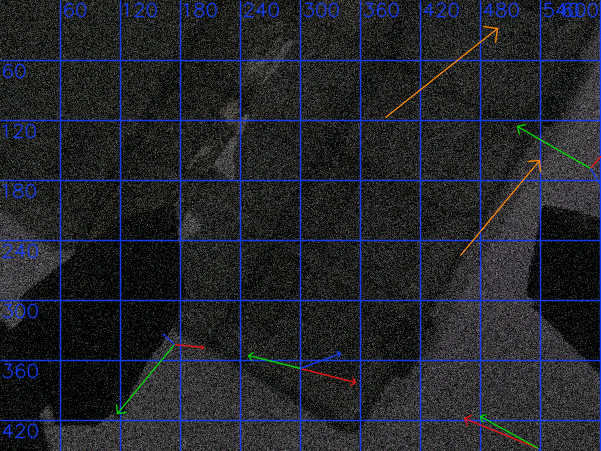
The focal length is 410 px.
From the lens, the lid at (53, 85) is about 20cm away.
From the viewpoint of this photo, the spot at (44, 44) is 21cm away.
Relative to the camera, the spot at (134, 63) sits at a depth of 20cm.
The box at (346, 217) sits 19cm from the camera.
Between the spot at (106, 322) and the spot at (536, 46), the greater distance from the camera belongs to the spot at (536, 46).
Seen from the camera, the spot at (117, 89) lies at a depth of 20cm.
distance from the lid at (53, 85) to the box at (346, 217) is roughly 15cm
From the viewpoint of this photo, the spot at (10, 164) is 20cm away.
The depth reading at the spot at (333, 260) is 19cm.
